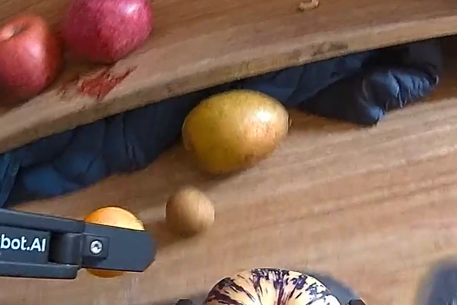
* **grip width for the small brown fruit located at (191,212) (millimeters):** 30
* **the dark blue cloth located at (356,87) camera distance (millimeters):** 303
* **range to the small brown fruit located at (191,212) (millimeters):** 261
